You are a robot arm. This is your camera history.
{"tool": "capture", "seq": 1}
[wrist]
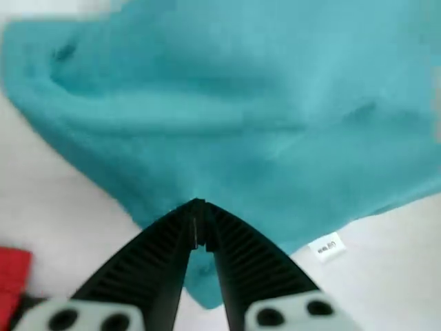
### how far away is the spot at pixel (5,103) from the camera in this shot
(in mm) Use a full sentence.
From where the picture was taken, the spot at pixel (5,103) is about 131 millimeters away.

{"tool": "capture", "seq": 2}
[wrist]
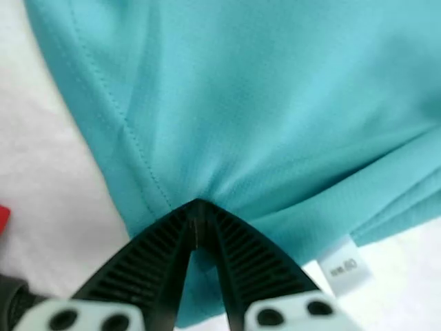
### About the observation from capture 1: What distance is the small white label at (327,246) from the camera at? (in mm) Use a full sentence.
The small white label at (327,246) is at a depth of 167 millimeters.

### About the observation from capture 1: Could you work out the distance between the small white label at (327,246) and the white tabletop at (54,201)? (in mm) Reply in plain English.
Straight-line distance, the small white label at (327,246) to the white tabletop at (54,201): 141 millimeters.

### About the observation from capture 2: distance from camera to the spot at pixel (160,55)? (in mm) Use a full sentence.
In camera coordinates, the spot at pixel (160,55) has a depth of 104 millimeters.

